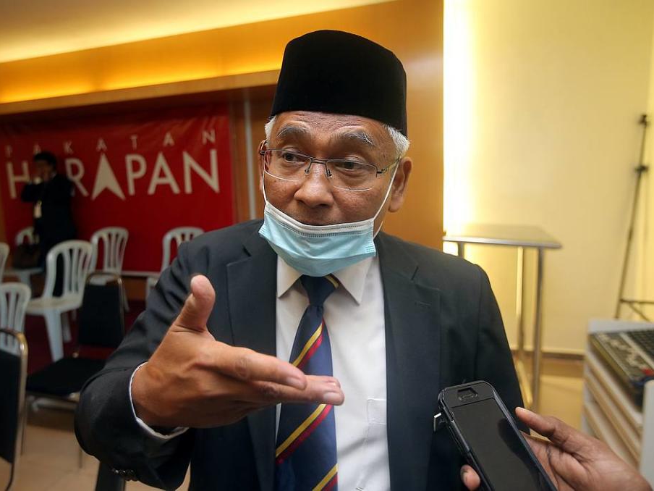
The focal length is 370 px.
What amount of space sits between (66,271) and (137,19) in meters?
2.20

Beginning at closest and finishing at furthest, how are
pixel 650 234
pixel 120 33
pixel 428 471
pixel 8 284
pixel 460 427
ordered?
pixel 460 427 → pixel 428 471 → pixel 8 284 → pixel 650 234 → pixel 120 33

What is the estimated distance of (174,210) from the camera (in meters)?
3.71

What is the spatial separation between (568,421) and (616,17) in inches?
111

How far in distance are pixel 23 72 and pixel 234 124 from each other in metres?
2.68

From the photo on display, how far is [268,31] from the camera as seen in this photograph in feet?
10.4

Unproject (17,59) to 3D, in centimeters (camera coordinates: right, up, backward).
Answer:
(-343, 206, -420)

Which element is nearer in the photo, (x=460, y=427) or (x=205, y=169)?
(x=460, y=427)

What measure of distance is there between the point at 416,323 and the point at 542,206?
2.69 meters

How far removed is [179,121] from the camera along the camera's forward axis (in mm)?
3547

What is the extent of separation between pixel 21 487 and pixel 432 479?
7.33 feet

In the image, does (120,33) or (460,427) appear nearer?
(460,427)

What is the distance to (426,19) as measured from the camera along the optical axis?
2672 millimetres

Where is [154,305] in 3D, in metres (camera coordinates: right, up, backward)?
(-0.38, -0.13, -0.83)

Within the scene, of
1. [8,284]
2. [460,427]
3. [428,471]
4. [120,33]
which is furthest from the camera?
[120,33]

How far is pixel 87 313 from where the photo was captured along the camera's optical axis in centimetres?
233

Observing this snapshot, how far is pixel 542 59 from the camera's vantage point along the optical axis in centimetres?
282

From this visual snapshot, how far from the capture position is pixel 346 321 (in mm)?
810

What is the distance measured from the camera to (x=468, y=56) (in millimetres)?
2936

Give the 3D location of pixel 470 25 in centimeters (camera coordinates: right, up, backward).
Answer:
(112, 171, -290)

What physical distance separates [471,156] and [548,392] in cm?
185

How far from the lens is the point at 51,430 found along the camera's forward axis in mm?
2374

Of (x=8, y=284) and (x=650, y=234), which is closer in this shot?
(x=8, y=284)
